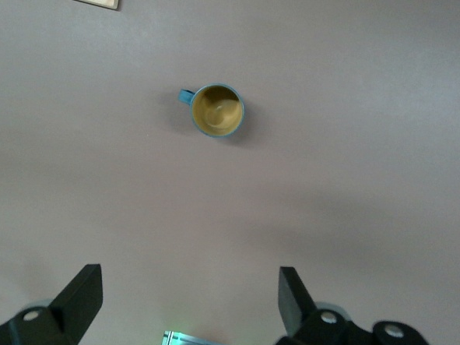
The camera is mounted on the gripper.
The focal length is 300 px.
* **the cup at pixel column 216, row 105 side relative to gripper (left/right):** Right
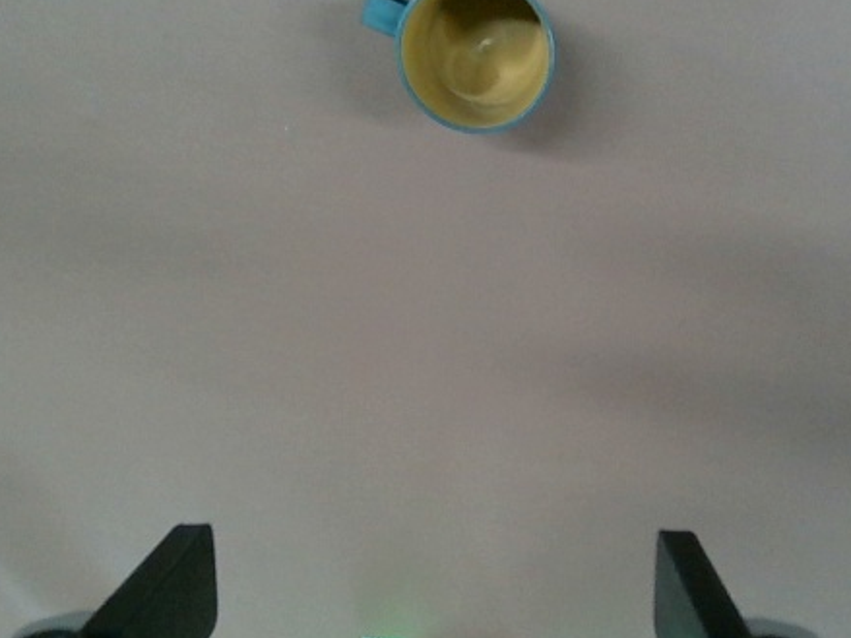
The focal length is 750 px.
* **the handle at pixel column 380, row 12 side relative to gripper (left/right):** Left
